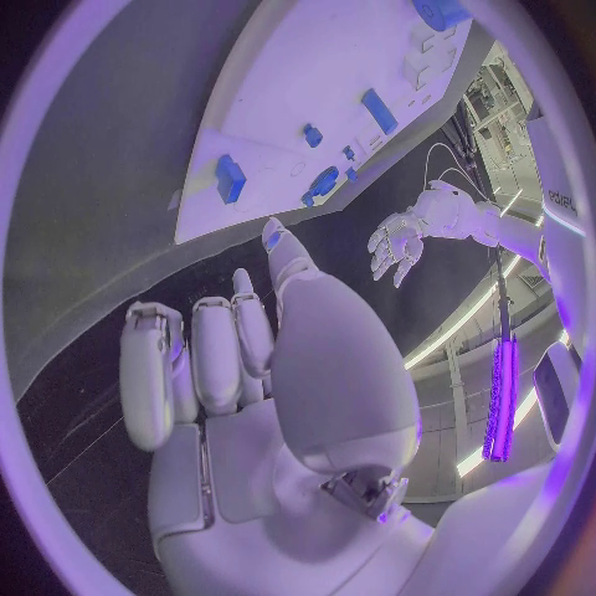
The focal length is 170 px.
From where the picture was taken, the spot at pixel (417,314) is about 106 cm away.
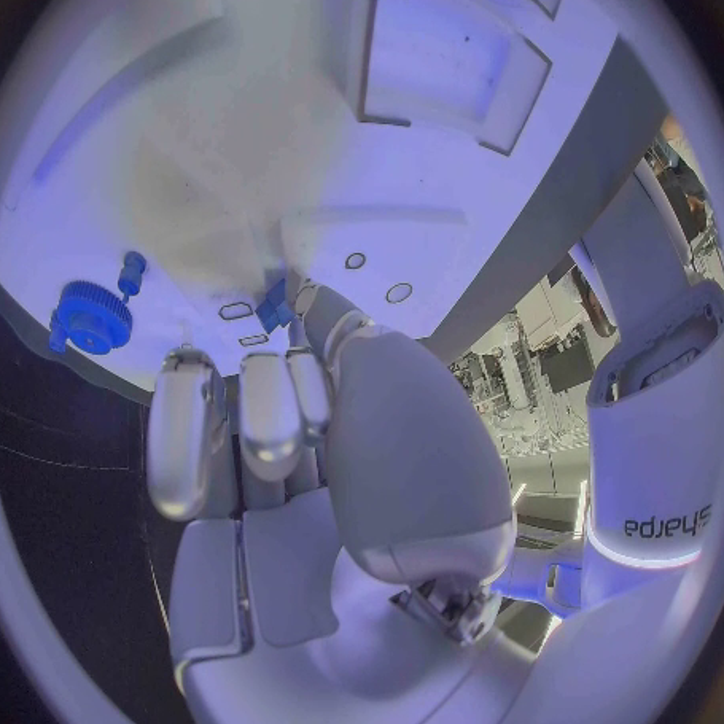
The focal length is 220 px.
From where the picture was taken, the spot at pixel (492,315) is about 28 cm away.
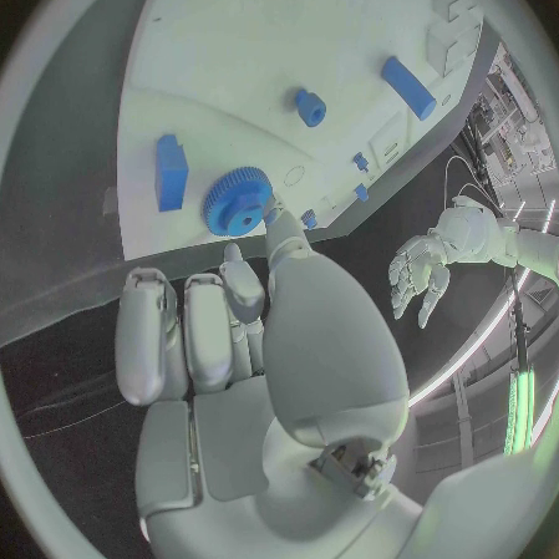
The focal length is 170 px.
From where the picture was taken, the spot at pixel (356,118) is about 11 cm away.
